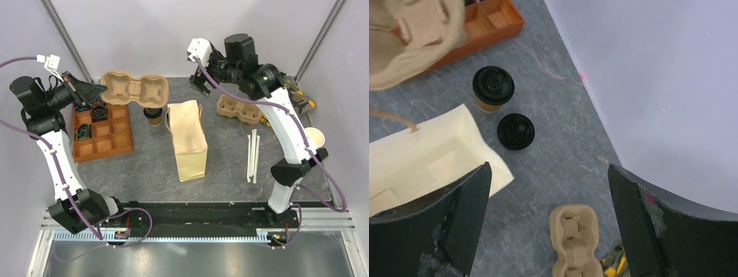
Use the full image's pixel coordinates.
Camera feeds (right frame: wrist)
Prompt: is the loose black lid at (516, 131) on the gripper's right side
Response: no

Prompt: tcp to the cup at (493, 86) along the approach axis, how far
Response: 30.9 centimeters

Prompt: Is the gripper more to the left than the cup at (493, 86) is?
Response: no

